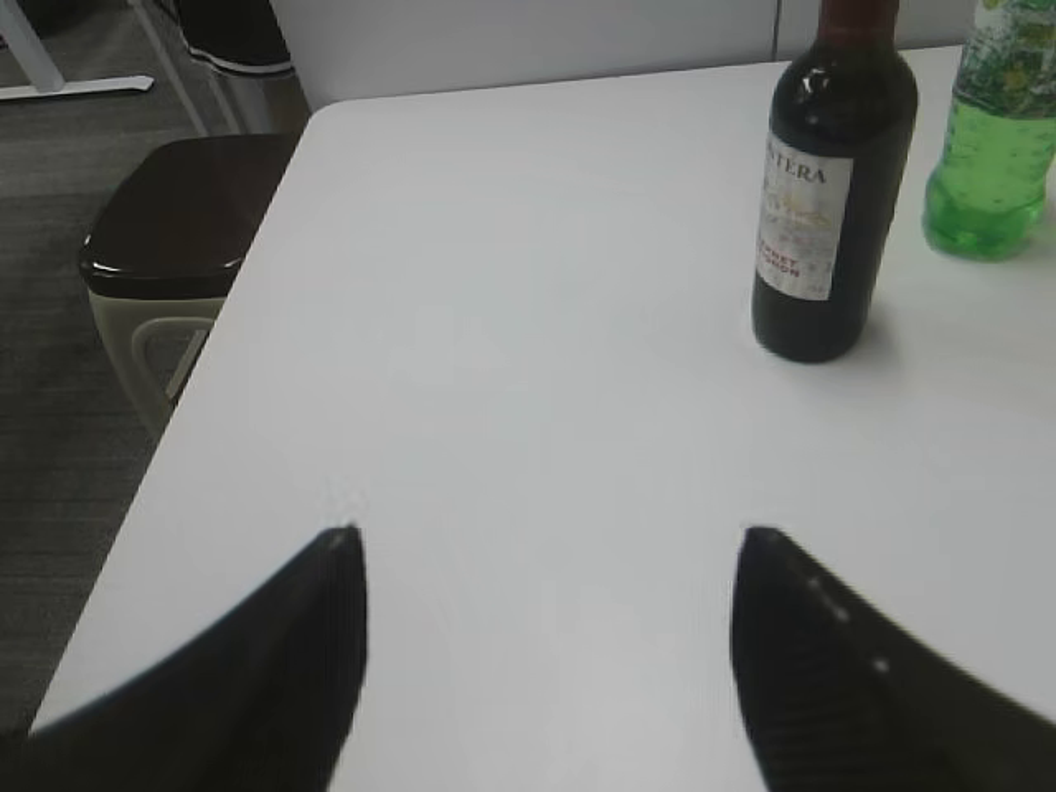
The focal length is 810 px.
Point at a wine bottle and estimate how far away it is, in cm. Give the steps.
Location: (845, 99)
Edges: (765, 171), (898, 186)
Size in pixels = √((898 − 765)² + (186 − 171)²) = 134 px
True size ≈ 6.0 cm
Distance = focal length × true size ÷ size in pixels = 810 × 6.0 ÷ 134 = 36.3 cm
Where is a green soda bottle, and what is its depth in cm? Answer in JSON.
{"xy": [984, 202], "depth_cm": 47.0}
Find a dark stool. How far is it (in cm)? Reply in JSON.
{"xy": [162, 251], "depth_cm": 95.4}
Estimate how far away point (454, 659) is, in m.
0.367
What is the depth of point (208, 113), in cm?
187.9
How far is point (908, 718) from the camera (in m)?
0.072
